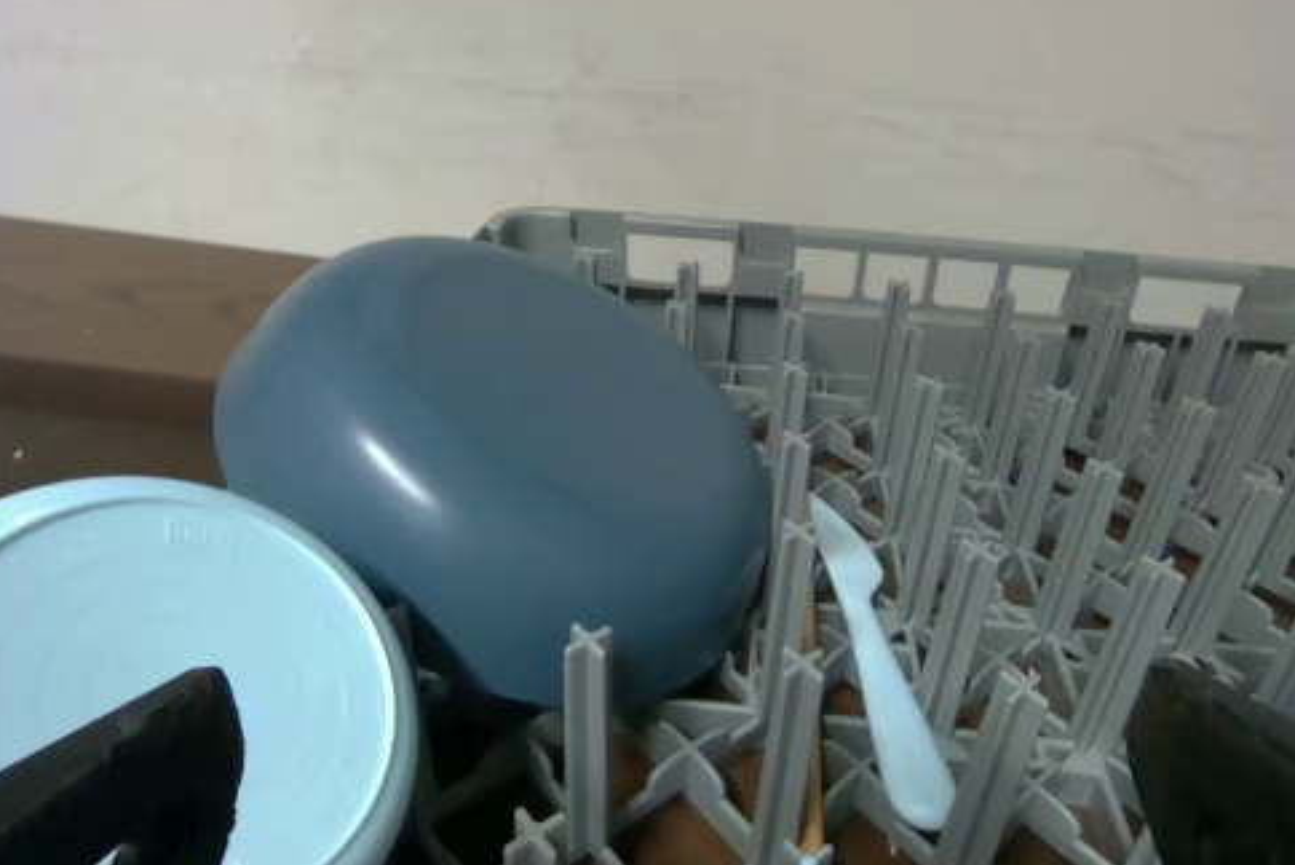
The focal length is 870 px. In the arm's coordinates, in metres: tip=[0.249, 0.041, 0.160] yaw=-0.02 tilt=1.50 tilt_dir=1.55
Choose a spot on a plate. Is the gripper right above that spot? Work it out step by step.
Plate: at (499, 491)
Where the gripper would land: below the picture
Error right in the picture ≈ -0.053 m
Error up in the picture ≈ 0.137 m
Picture right, in the arm's axes = (cos(yaw), sin(yaw)) = (cos(-0.02), sin(-0.02)) = (1.000, -0.020)
Picture up, in the arm's axes = (-sin(yaw), cos(yaw)) = (0.020, 1.000)
Move = error right · picture right + error up · picture up = -0.053 · (1.000, -0.020) + 0.137 · (0.020, 1.000) = (-0.050, 0.138) m
New position = tip + move = (0.249, 0.041) + (-0.050, 0.138) = (0.199, 0.179) m
Length of the move = √((-0.050)² + 0.138²) = 0.147 m
Lined up (within 0.02 m)? 0.147 ≥ 0.02, so no
